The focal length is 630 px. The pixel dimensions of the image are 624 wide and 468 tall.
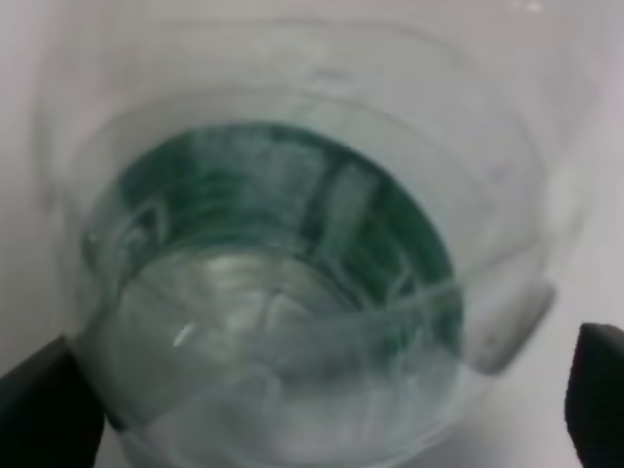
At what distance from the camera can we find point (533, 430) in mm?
155

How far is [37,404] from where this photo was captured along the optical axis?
0.094m

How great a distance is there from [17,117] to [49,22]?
0.041m

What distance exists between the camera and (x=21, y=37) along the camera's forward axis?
19.9cm

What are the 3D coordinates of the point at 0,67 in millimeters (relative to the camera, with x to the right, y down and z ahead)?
(-93, -50, 192)

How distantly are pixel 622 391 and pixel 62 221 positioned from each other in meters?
0.135

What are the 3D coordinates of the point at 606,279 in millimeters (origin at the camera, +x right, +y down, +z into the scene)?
(86, 13, 185)

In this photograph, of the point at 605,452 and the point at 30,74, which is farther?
the point at 30,74

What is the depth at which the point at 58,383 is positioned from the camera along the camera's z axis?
100 millimetres

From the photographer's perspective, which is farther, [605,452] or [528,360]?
[528,360]

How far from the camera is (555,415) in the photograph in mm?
162

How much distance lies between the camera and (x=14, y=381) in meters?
0.096

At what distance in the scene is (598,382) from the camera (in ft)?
0.357

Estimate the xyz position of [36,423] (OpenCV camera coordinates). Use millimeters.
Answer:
(-40, 28, 94)

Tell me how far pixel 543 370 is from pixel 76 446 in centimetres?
11.6

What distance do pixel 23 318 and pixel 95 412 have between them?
0.046 m

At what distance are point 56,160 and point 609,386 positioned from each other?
5.80 inches

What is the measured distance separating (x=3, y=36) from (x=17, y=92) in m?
0.024

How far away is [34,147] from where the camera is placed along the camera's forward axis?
178 mm

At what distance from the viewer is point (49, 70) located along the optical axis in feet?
0.639

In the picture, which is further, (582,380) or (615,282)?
(615,282)
